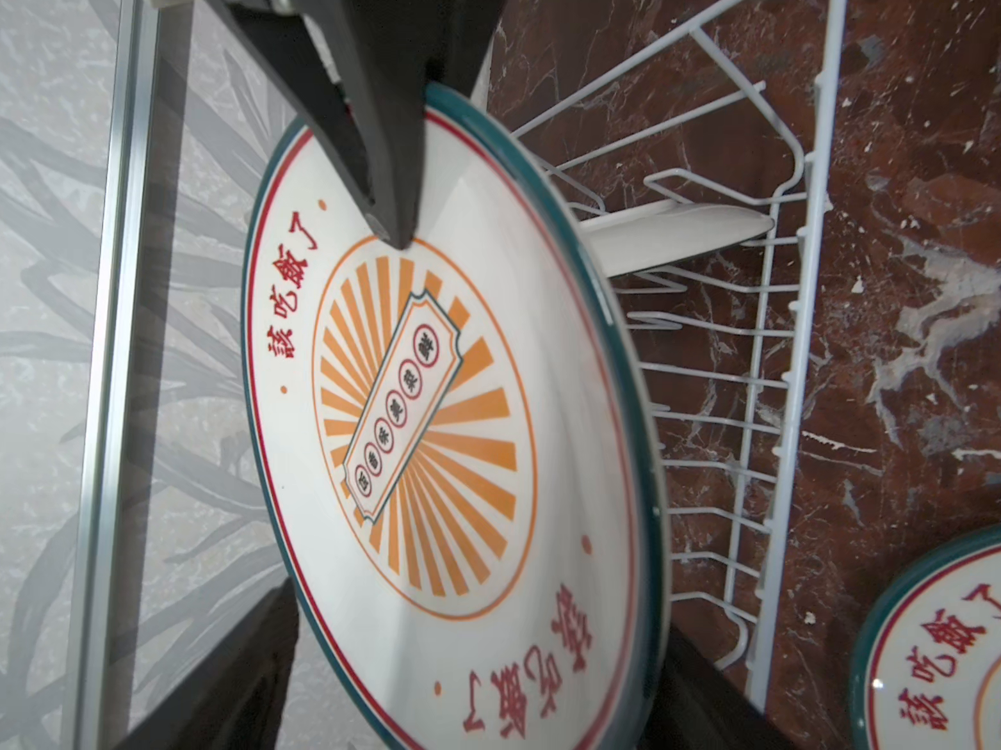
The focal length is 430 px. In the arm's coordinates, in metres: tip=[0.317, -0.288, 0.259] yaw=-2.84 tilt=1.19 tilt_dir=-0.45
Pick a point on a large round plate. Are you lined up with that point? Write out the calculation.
Large round plate: pixel (455, 431)
Where the gripper would land if lowered straight down: (538, 598)
Gap right in the picture ~ -0.023 m
Gap up in the picture ~ 0.038 m
Picture right, in the arm's axes = (cos(yaw), sin(yaw)) = (cos(-2.84), sin(-2.84)) = (-0.955, -0.297)
Picture up, in the arm's axes = (-sin(yaw), cos(yaw)) = (0.297, -0.955)
Move = gap right * picture right + gap up * picture up = -0.023 * (-0.955, -0.297) + 0.038 * (0.297, -0.955) = (0.033, -0.029) m
Goal = tip + move = (0.317, -0.288) + (0.033, -0.029) = (0.350, -0.317) m
Length of the move = sqrt(0.033**2 + (-0.029)**2) = 0.044 m
Lined up (within 0.02 m)? 0.044 >= 0.02, so no
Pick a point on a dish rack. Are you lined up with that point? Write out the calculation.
Dish rack: pixel (736, 484)
Where the gripper would land if lowered straight down: (538, 598)
Gap right in the picture ~ -0.070 m (measured in the arm's xy plane; from this camera angle, the point appears right of the landing spot)
Gap up in the picture ~ 0.020 m
Picture right, in the arm's axes = (cos(yaw), sin(yaw)) = (cos(-2.84), sin(-2.84)) = (-0.955, -0.297)
Picture up, in the arm's axes = (-sin(yaw), cos(yaw)) = (0.297, -0.955)
Move = gap right * picture right + gap up * picture up = -0.070 * (-0.955, -0.297) + 0.020 * (0.297, -0.955) = (0.073, 0.002) m
Goal = tip + move = (0.317, -0.288) + (0.073, 0.002) = (0.390, -0.286) m
Length of the move = sqrt(0.073**2 + 0.002**2) = 0.073 m
Lined up (within 0.02 m)? 0.073 >= 0.02, so no
